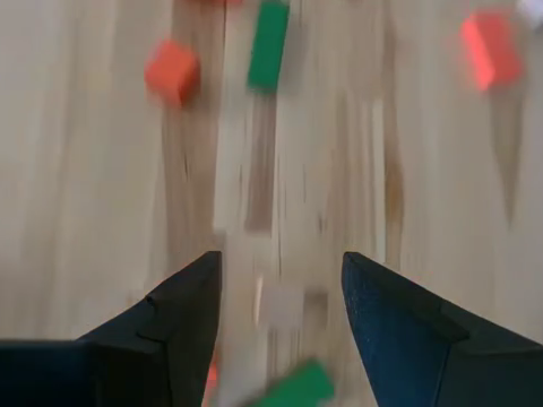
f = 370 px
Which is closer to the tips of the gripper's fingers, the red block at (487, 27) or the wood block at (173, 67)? wood block
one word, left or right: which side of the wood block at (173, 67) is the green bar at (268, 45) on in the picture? right
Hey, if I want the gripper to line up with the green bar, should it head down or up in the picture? up
